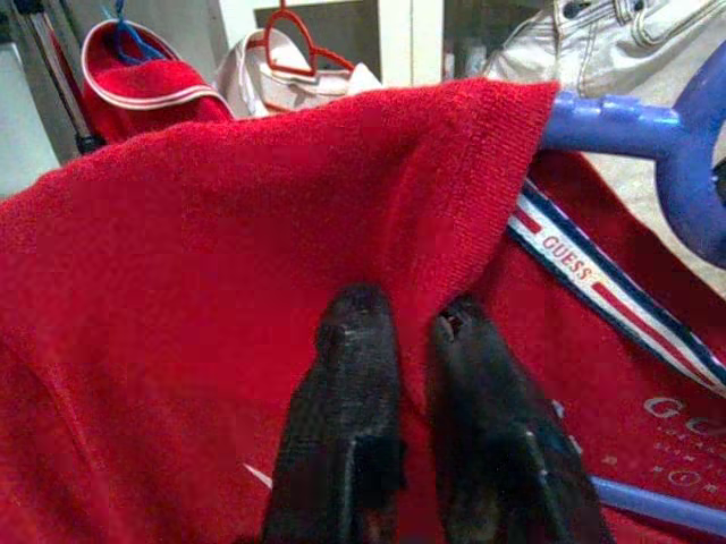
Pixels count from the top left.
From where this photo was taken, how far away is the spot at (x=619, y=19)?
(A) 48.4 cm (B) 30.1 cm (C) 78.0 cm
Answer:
(A)
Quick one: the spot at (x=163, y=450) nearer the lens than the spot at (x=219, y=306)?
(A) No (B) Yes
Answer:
(A)
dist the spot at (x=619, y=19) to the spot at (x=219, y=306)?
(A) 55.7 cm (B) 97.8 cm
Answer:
(A)
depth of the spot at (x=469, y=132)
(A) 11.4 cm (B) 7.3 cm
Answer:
(B)
